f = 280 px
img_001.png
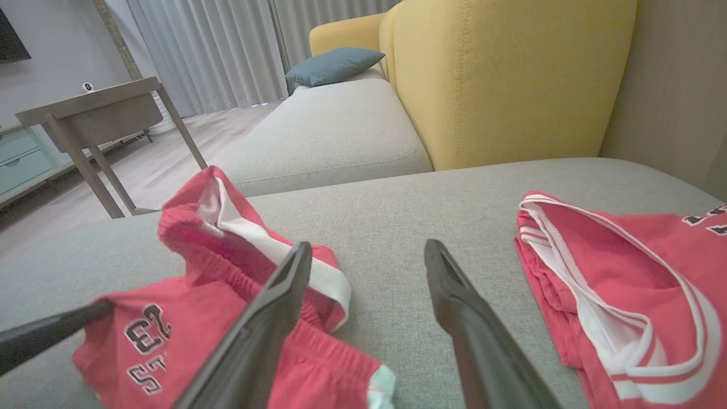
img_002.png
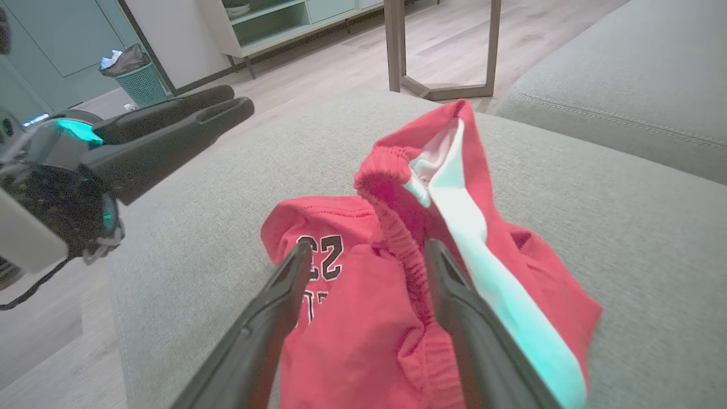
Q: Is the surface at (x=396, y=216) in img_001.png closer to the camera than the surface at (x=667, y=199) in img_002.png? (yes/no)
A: no
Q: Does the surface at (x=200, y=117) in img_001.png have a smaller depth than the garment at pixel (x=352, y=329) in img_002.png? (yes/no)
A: no
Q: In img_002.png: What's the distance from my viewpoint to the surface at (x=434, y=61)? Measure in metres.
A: roughly 1.550m
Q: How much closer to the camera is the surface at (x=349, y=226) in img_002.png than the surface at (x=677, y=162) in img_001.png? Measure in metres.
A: 0.225m
